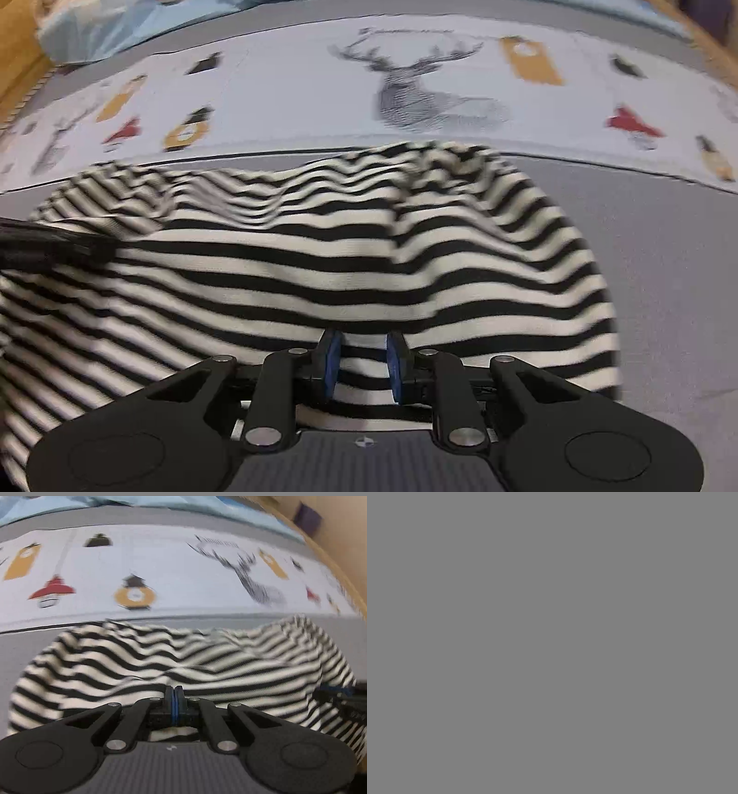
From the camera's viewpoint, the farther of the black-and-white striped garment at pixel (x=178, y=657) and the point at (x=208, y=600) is the point at (x=208, y=600).
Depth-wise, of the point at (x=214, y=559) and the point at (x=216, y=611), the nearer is the point at (x=216, y=611).
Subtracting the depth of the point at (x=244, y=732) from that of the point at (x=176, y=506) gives 17 inches.
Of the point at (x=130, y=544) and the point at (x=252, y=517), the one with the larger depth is the point at (x=252, y=517).
